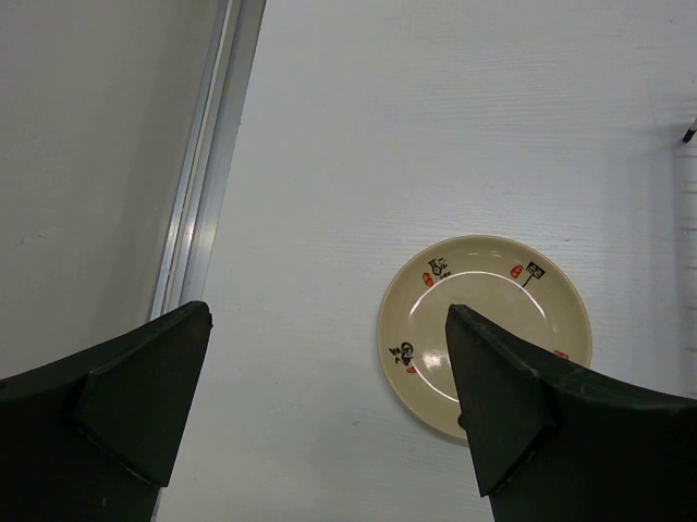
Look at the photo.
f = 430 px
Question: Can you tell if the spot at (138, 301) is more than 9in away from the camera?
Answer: yes

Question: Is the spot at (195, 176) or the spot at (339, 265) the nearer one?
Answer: spot at (339, 265)

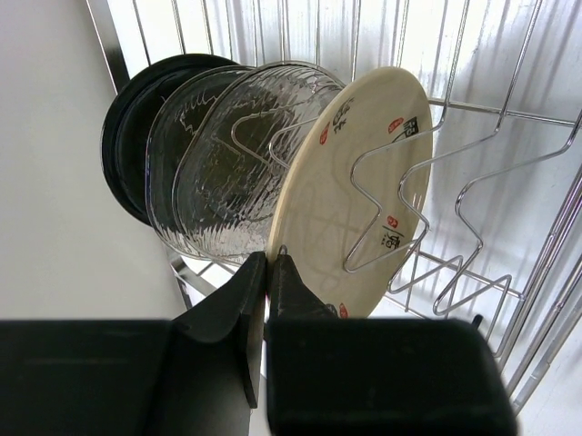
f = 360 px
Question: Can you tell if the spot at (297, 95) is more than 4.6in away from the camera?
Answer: yes

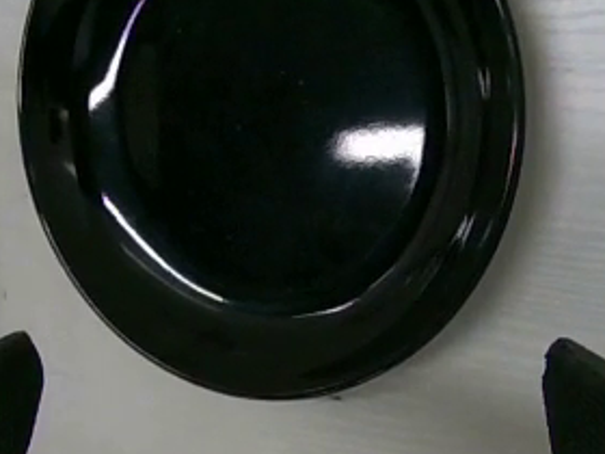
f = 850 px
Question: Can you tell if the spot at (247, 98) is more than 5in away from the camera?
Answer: yes

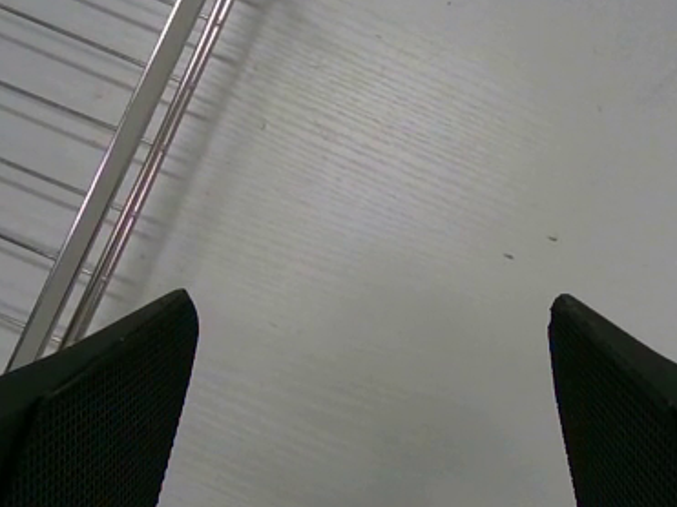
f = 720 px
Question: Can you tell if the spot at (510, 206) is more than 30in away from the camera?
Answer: no

